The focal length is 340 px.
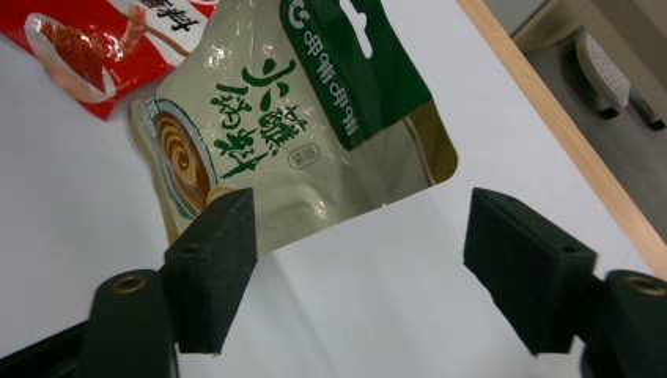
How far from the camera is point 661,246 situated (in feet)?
1.322

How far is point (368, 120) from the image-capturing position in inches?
5.36

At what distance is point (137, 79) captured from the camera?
23.3 centimetres

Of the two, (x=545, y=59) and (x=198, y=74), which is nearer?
(x=198, y=74)

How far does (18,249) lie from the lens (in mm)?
185

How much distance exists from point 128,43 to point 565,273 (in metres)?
0.280

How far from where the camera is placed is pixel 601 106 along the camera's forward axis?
1.579 m

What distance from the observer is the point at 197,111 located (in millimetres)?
177

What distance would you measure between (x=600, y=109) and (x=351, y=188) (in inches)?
74.96

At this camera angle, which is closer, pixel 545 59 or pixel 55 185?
pixel 55 185

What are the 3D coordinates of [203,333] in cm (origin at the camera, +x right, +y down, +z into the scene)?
(-2.6, 2.9, 6.9)

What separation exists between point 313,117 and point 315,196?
36 millimetres

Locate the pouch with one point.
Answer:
[299, 142]

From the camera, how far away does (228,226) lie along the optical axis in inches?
3.11

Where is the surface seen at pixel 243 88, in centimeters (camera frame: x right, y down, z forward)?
(-4.4, -4.8, 16.6)

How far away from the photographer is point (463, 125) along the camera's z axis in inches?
13.38

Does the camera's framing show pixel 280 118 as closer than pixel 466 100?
Yes

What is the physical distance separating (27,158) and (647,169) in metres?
2.039
